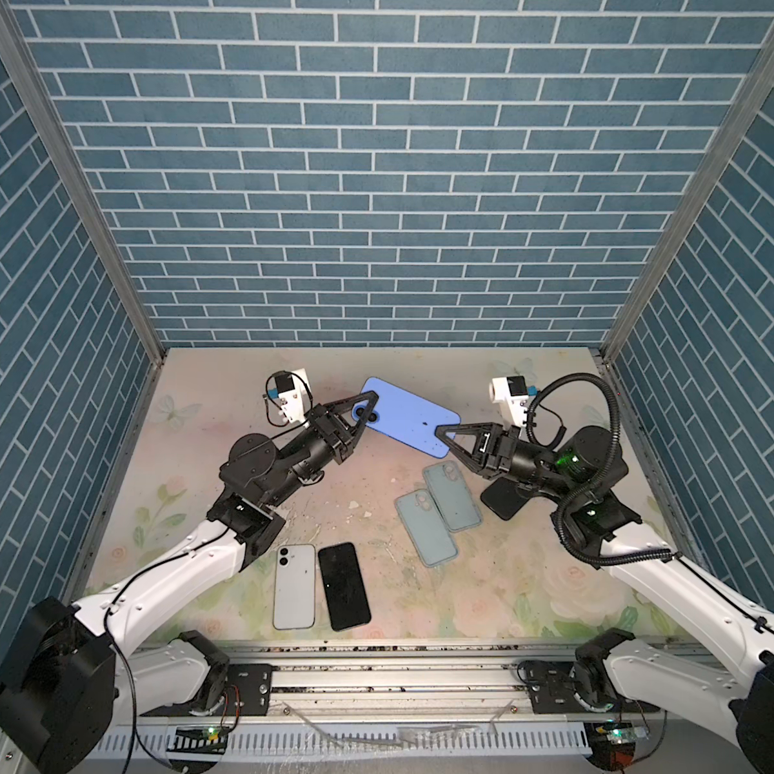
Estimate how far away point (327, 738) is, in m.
0.71
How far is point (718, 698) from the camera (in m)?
0.49
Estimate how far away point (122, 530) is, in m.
0.94
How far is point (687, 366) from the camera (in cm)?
98.8
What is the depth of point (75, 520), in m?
0.94
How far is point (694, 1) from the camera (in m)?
0.72
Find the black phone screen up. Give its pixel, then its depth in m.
(340, 567), 0.893 m
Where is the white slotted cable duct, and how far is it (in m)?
(400, 740), 0.715 m
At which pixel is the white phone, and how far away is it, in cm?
(295, 565), 88.1 cm
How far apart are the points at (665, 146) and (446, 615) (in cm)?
94.4
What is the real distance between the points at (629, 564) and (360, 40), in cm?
83.6
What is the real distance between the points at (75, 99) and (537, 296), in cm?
100.4
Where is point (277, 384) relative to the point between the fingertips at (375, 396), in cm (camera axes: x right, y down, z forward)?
-13.9, -1.7, -0.8
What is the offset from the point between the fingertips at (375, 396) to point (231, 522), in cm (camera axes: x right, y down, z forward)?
-17.9, 15.4, -9.7
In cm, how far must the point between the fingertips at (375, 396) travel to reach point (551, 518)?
28.3
